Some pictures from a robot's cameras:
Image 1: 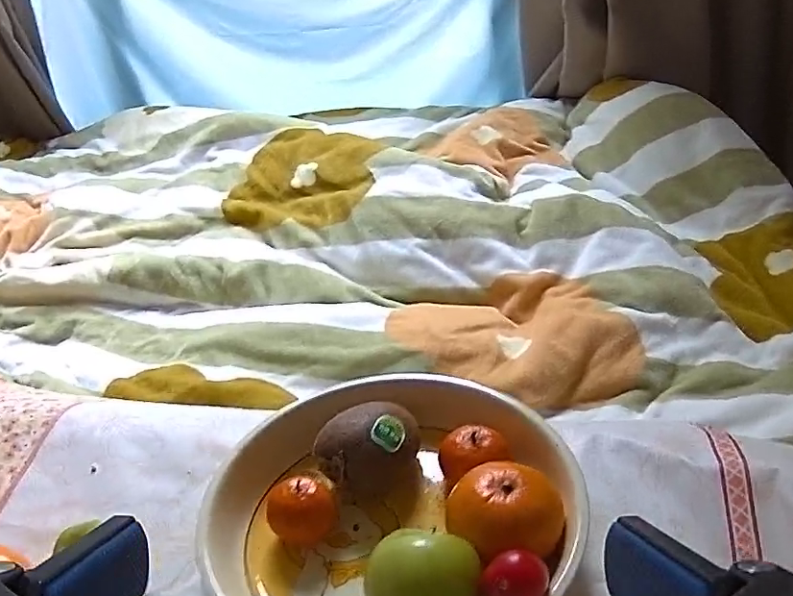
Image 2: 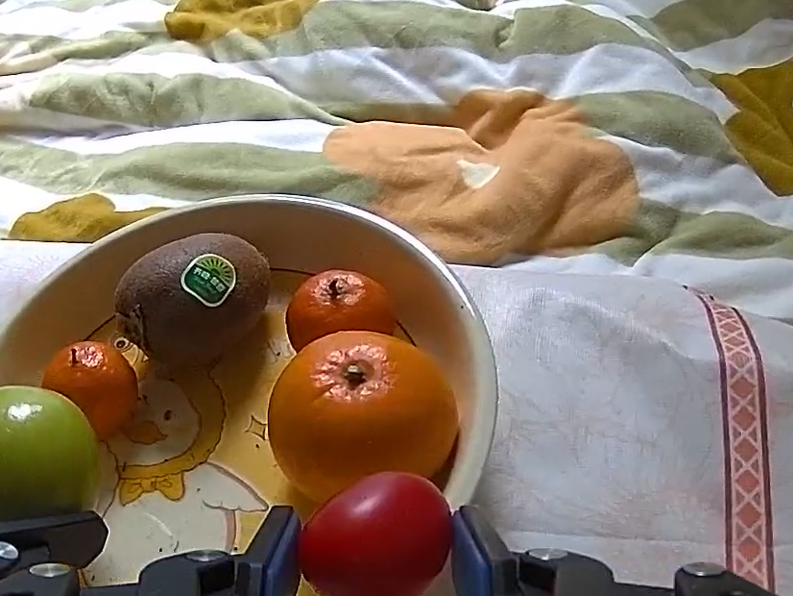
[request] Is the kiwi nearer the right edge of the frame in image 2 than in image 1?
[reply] no
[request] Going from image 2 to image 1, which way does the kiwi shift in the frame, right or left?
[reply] right
